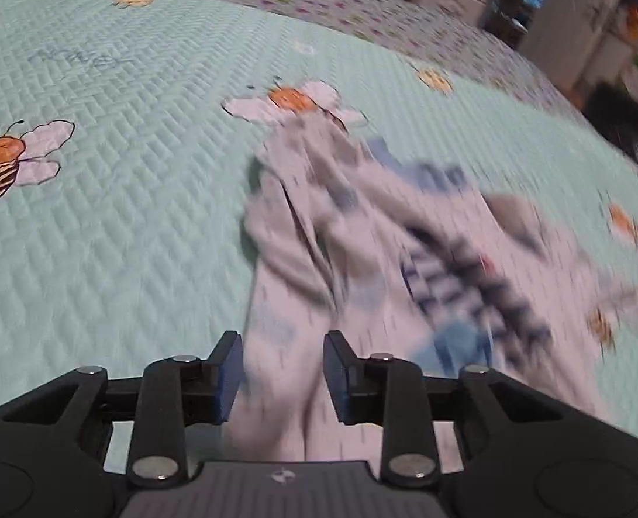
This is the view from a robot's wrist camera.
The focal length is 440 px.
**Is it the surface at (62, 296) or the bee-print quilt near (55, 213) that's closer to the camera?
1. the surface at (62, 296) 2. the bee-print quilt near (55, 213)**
1

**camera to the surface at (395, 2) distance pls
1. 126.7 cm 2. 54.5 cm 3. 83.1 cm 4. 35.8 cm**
1

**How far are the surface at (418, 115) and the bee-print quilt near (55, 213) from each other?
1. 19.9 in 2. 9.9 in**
1

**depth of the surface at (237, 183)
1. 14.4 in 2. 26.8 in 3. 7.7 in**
1

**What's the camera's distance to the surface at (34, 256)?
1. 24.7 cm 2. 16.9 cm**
1

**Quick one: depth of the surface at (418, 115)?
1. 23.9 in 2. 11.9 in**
1

